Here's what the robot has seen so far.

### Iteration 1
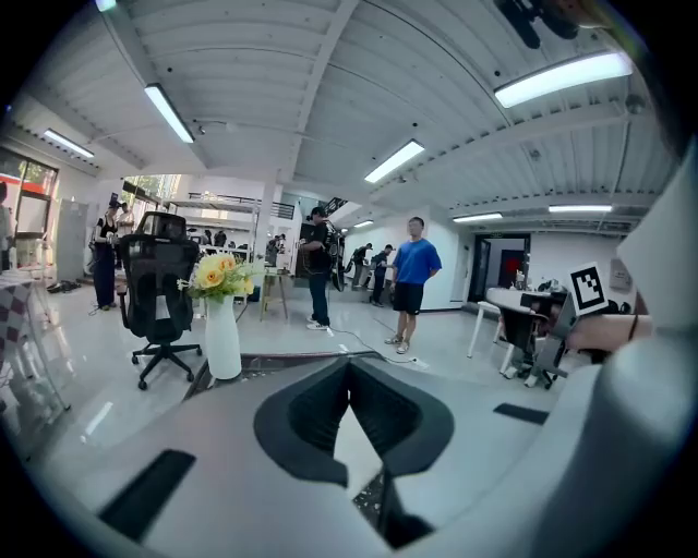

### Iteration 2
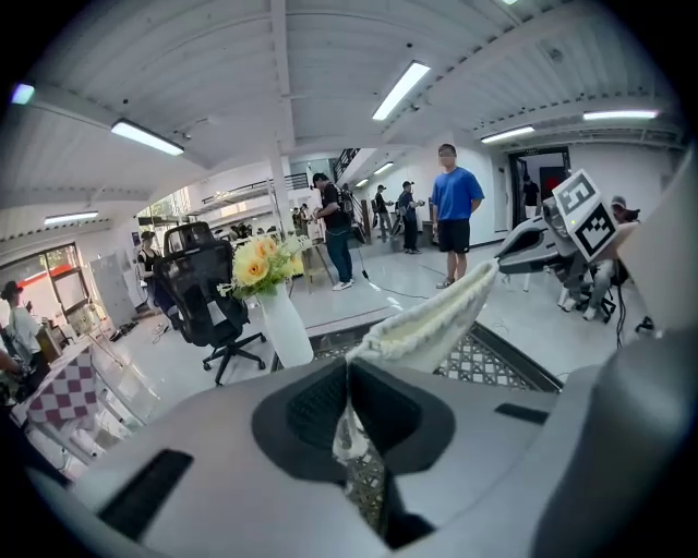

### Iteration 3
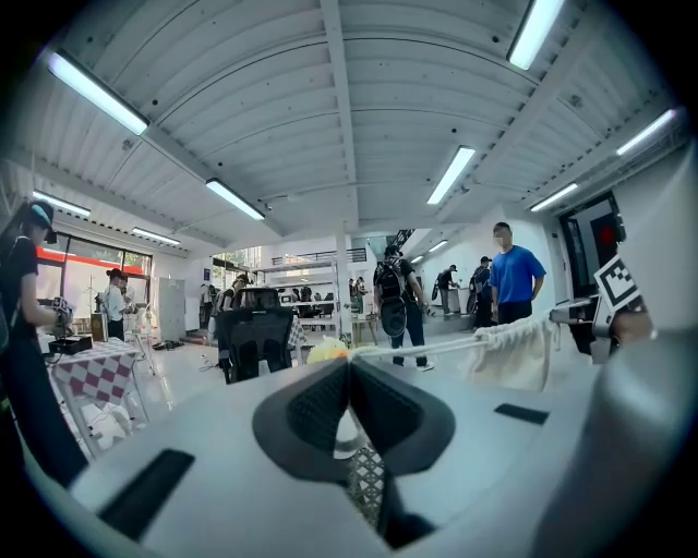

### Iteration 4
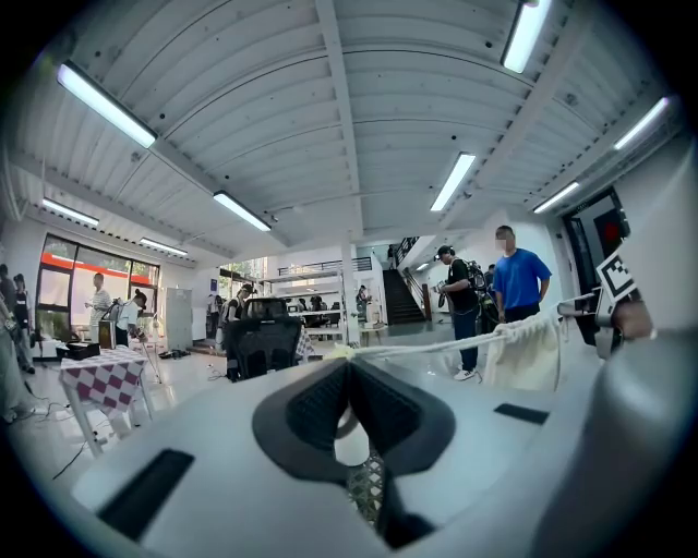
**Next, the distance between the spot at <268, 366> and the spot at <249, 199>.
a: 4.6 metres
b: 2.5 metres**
b

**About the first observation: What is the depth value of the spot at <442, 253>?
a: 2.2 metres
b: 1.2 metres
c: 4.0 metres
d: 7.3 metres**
c

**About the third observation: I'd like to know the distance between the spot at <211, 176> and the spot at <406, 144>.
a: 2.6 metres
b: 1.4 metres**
a

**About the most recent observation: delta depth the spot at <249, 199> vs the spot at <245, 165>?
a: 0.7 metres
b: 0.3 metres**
a

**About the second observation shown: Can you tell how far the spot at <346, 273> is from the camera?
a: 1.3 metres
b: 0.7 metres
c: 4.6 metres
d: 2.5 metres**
d

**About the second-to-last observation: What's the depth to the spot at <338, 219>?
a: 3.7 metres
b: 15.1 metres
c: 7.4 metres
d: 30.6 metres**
a

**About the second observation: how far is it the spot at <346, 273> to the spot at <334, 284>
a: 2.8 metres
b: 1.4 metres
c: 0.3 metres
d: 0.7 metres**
c

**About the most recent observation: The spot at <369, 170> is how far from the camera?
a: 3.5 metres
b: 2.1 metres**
b

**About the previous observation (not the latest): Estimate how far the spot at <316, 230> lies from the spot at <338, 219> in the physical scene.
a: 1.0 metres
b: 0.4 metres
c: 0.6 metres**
c

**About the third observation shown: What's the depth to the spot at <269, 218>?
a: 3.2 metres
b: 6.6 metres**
a

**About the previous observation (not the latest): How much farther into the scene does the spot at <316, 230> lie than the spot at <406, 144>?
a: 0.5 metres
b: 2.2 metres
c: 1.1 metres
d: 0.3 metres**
b

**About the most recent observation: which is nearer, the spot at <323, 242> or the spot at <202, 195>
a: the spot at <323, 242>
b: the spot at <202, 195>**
b

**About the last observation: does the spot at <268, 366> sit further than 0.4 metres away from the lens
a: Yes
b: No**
a

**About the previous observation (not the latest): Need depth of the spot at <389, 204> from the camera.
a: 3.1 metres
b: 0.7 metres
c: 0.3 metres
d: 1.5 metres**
a

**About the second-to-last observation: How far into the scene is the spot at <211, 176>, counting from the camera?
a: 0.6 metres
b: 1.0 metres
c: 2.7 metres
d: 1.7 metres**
d

